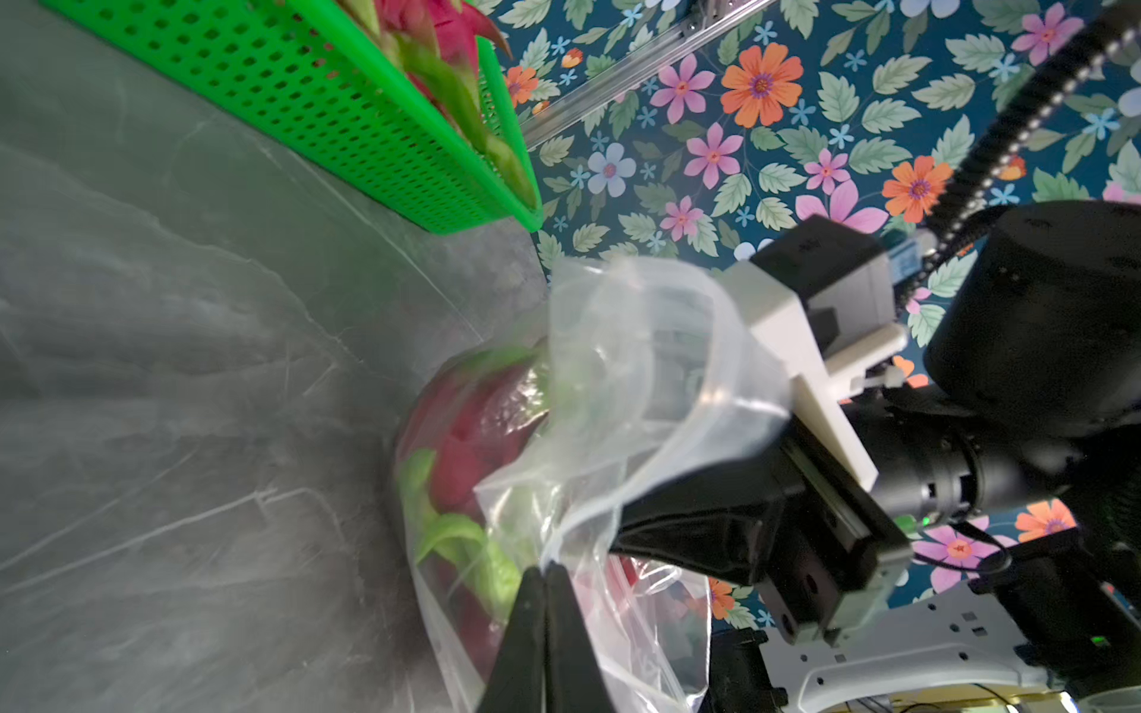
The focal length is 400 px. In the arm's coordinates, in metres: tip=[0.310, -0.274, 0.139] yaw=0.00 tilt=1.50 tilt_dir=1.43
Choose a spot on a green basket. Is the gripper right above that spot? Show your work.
Green basket: at (279, 60)
Where the gripper would land: (209, 683)
Offset right in the image ≈ -0.141 m (measured parallel to the ground, though from here the point appears right of the landing spot)
Offset up in the image ≈ 0.174 m
Image right, in the arm's axes = (cos(yaw), sin(yaw)) = (cos(0.00), sin(0.00)) = (1.000, 0.000)
Image up, in the arm's axes = (-sin(yaw), cos(yaw)) = (0.000, 1.000)
Move = offset right · image right + offset up · image up = -0.141 · (1.000, 0.000) + 0.174 · (0.000, 1.000) = (-0.141, 0.174) m
New position = tip + move = (0.310, -0.274) + (-0.141, 0.174) = (0.169, -0.100) m
Distance to move = √((-0.141)² + 0.174²) = 0.224 m
Lined up (within 0.02 m)? 0.224 ≥ 0.02, so no
